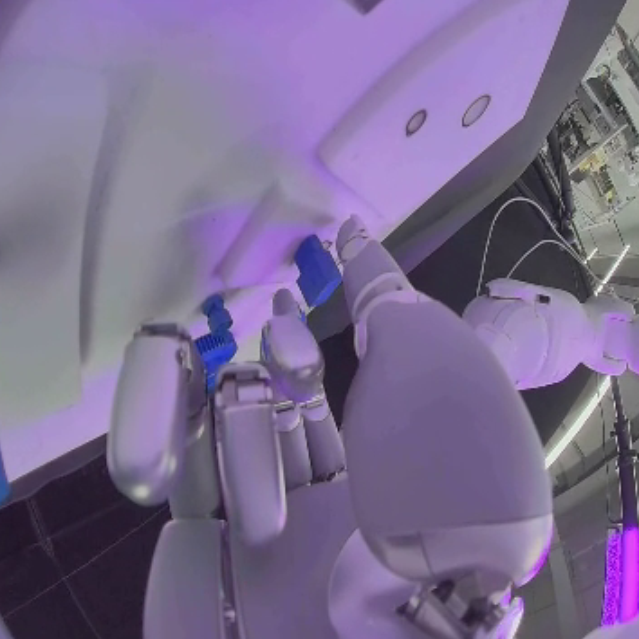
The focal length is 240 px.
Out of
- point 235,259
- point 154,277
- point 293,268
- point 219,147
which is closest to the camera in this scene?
point 219,147

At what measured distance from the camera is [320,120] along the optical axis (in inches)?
3.07

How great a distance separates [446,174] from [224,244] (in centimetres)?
17.6

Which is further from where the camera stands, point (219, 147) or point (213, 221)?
point (213, 221)

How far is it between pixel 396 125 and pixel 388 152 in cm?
1.6

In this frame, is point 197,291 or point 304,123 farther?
point 197,291

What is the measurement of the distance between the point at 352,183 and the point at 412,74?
0.050 m

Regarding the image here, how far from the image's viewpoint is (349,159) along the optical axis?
0.096 metres

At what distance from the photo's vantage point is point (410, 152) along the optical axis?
0.116m

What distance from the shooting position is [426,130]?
10.3cm

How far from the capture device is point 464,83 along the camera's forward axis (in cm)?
8.1

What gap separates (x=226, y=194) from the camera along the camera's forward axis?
8.2 cm

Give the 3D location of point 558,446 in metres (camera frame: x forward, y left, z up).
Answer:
(1.423, -2.212, -0.949)

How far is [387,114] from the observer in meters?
0.082

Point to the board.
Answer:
[203, 83]

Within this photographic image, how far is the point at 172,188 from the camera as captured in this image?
6.4 cm

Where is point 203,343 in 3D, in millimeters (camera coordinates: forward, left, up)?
(159, 81, -13)

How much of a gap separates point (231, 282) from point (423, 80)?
0.374 feet
